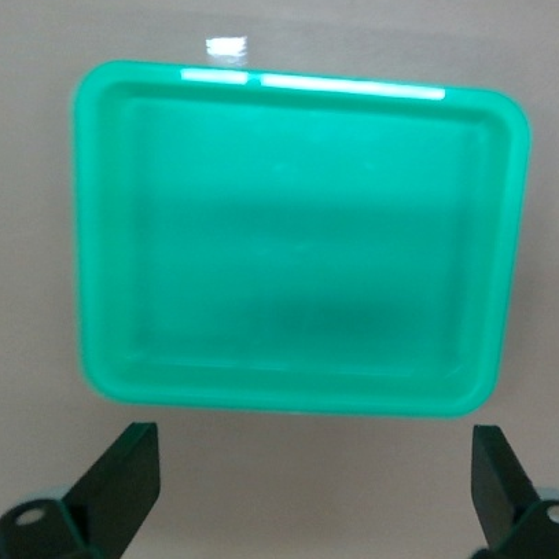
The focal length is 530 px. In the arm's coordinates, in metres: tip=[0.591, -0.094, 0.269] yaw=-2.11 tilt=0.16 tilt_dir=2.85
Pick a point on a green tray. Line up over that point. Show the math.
Green tray: pixel (298, 239)
Where the gripper would land: (324, 233)
Gap right in the image ≈ -0.021 m
Gap up in the image ≈ -0.004 m
Image right, in the arm's axes = (cos(yaw), sin(yaw)) = (cos(-2.11), sin(-2.11)) = (-0.513, -0.858)
Image up, in the arm's axes = (-sin(yaw), cos(yaw)) = (0.858, -0.513)
Move = gap right × image right + gap up × image up = -0.021 × (-0.513, -0.858) + (-0.004) × (0.858, -0.513) = (0.007, 0.020) m
New position = tip + move = (0.591, -0.094) + (0.007, 0.020) = (0.598, -0.074) m
Distance to move = √(0.007² + 0.020²) = 0.021 m
Lined up before moving (within 0.02 m)? 0.021 ≥ 0.02, so no
